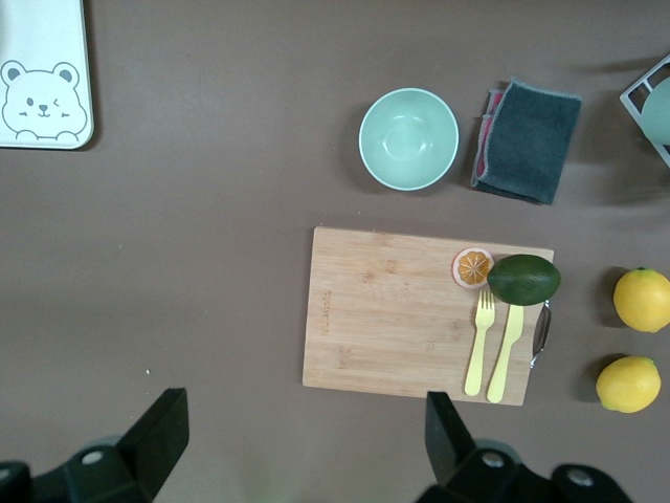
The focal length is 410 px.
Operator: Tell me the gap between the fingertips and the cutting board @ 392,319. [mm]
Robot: approx. 418 mm
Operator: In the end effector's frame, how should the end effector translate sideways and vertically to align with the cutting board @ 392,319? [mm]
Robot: right by 91 mm / down by 80 mm
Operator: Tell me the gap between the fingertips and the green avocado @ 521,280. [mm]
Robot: approx. 409 mm
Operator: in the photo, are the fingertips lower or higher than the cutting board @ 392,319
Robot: lower
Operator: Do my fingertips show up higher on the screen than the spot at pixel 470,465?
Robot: yes
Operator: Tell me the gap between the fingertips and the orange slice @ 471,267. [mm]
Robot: approx. 432 mm
